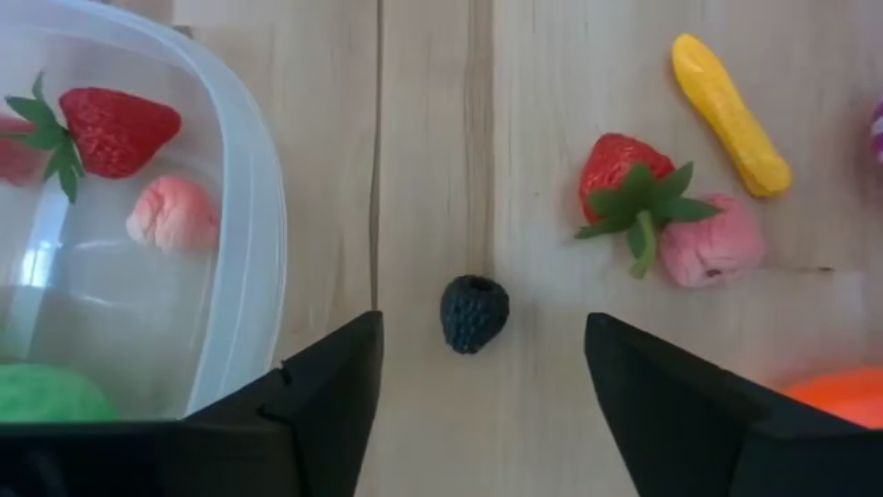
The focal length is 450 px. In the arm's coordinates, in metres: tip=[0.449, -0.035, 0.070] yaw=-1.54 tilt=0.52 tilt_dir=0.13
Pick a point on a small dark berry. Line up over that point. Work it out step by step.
Small dark berry: at (473, 314)
Where the gripper would land: (483, 330)
Offset right in the image ≈ -0.004 m
Offset up in the image ≈ 0.005 m
Image right, in the arm's axes = (cos(yaw), sin(yaw)) = (cos(-1.54), sin(-1.54)) = (0.031, -1.000)
Image up, in the arm's axes = (-sin(yaw), cos(yaw)) = (1.000, 0.031)
Move = offset right * image right + offset up * image up = -0.004 * (0.031, -1.000) + 0.005 * (1.000, 0.031) = (0.005, 0.004) m
Target = tip + move = (0.449, -0.035) + (0.005, 0.004) = (0.454, -0.031) m
Distance to move = sqrt(0.005^2 + 0.004^2) = 0.006 m
Lined up already (within 0.02 m)? 0.006 < 0.02, so yes
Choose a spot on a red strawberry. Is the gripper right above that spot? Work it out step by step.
Red strawberry: at (116, 127)
Where the gripper would land: (483, 330)
Offset right in the image ≈ -0.122 m
Offset up in the image ≈ 0.067 m
Image right, in the arm's axes = (cos(yaw), sin(yaw)) = (cos(-1.54), sin(-1.54)) = (0.031, -1.000)
Image up, in the arm's axes = (-sin(yaw), cos(yaw)) = (1.000, 0.031)
Move = offset right * image right + offset up * image up = -0.122 * (0.031, -1.000) + 0.067 * (1.000, 0.031) = (0.063, 0.124) m
Target = tip + move = (0.449, -0.035) + (0.063, 0.124) = (0.512, 0.089) m
Distance to move = sqrt(0.063^2 + 0.124^2) = 0.139 m
Lined up (within 0.02 m)? 0.139 >= 0.02, so no
